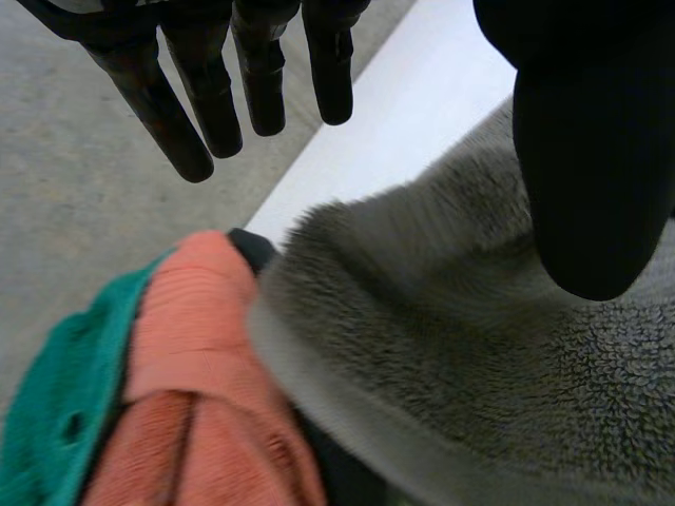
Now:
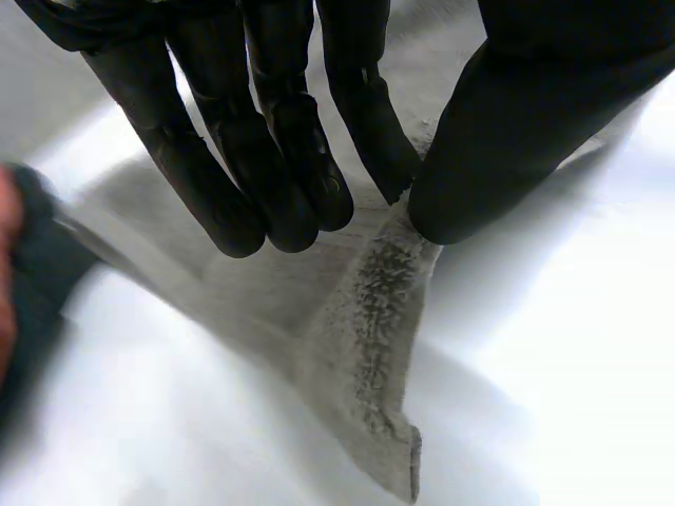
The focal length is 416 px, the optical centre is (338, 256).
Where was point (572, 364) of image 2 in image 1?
out of view
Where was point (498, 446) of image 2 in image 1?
out of view
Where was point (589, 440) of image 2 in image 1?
out of view
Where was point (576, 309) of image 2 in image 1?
out of view
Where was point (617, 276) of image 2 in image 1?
out of view
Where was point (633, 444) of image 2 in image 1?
out of view
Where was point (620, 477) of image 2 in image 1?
out of view
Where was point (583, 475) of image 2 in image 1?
out of view
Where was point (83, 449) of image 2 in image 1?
out of view
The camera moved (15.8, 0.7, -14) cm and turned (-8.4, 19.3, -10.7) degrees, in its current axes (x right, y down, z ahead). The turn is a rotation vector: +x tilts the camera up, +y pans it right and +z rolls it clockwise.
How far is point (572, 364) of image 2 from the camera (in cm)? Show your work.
In image 1: out of view, so can't triangulate
Depth by eye: about 19.6 cm
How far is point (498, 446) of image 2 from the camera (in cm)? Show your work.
In image 1: out of view, so can't triangulate
Depth by eye: about 18.3 cm
